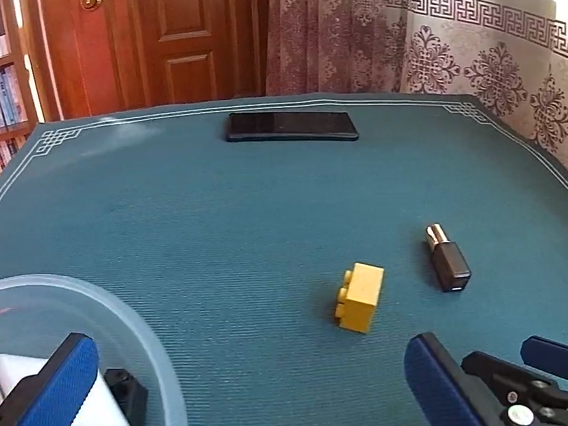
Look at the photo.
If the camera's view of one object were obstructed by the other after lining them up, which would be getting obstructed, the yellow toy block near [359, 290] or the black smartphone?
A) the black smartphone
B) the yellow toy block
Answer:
A
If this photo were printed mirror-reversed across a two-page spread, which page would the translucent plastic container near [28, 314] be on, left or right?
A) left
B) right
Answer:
B
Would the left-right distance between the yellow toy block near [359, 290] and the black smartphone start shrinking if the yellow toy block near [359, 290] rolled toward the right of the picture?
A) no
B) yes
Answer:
A
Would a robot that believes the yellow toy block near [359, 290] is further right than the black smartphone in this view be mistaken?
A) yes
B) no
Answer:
B
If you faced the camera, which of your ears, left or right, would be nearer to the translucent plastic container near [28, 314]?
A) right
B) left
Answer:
A
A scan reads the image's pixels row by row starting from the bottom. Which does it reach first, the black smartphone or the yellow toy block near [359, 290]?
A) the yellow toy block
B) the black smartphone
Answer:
A
